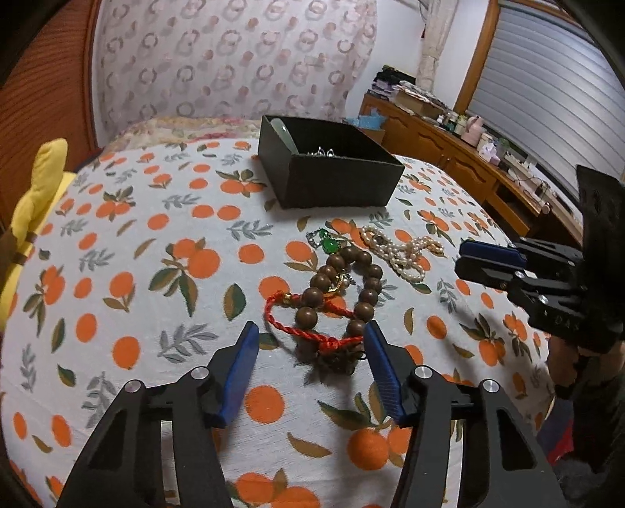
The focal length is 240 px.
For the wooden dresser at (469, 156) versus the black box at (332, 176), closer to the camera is the black box.
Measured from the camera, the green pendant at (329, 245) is 20 cm away.
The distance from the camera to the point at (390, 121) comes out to 165 cm.
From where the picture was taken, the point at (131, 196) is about 19 cm away.
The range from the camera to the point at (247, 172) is 25 cm.
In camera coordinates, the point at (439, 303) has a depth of 19 cm.
